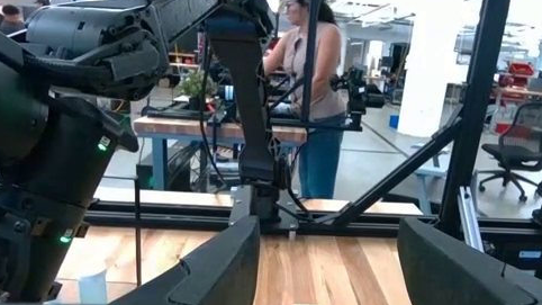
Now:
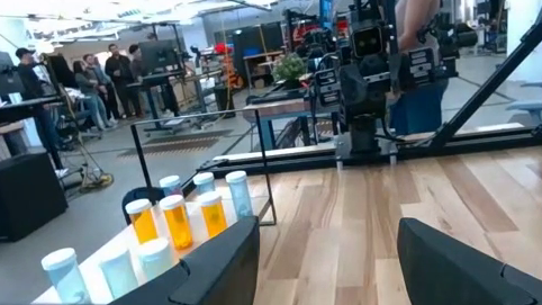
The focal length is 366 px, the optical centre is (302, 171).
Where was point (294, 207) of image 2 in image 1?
hidden
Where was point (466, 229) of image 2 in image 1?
out of view
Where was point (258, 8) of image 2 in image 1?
hidden
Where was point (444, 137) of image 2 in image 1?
[347, 218]
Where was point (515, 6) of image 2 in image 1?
[412, 71]
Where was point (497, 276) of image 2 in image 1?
on the gripper
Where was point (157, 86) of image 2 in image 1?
hidden
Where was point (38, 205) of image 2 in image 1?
out of view
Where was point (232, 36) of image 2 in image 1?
hidden
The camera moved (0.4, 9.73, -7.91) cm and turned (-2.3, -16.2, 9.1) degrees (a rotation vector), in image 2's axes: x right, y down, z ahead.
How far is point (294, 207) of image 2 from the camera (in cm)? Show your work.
Match in image 1: hidden, so can't triangulate
Depth by eye ≈ 60.4 cm
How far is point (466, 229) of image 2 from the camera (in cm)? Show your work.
Match in image 1: out of view, so can't triangulate
Depth by eye ≈ 46.1 cm
